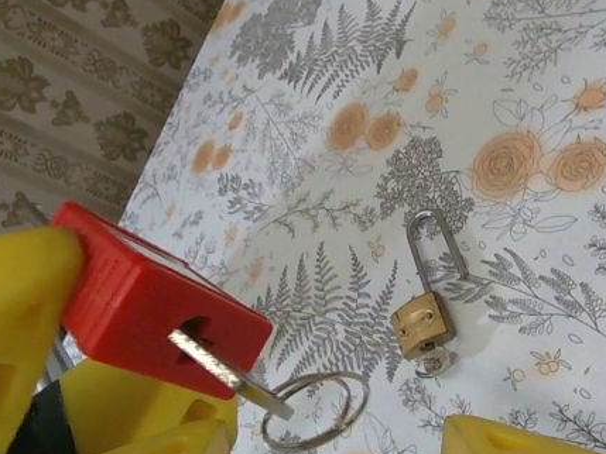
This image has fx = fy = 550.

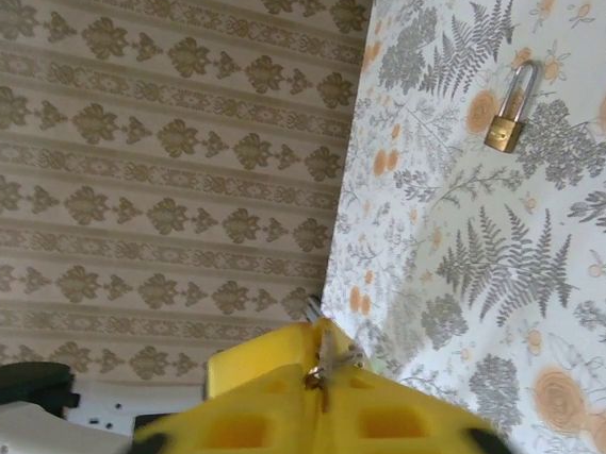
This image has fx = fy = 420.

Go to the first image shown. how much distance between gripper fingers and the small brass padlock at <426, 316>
199 mm away.

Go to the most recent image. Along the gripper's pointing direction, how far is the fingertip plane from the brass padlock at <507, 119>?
274 mm from the fingertips.

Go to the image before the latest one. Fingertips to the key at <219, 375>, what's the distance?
I'd put it at 29 mm.

